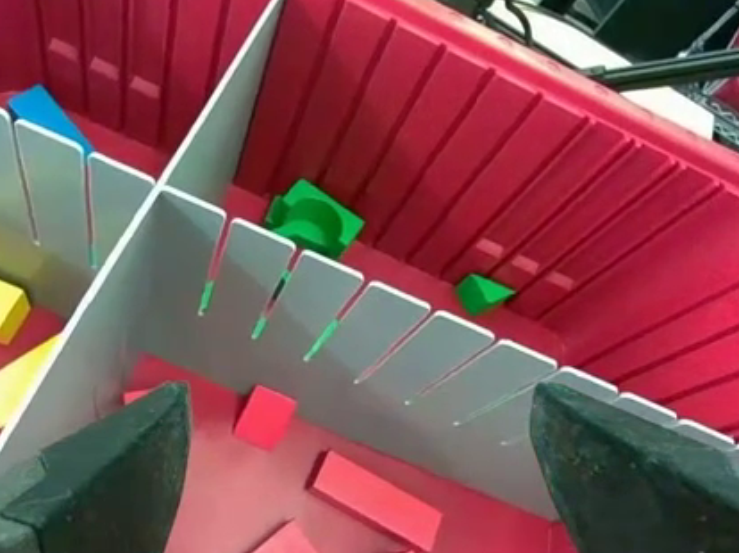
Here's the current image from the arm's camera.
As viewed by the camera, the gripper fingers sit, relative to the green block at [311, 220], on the right.
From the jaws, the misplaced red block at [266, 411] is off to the left as seen in the photo.
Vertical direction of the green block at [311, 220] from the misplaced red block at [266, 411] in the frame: up
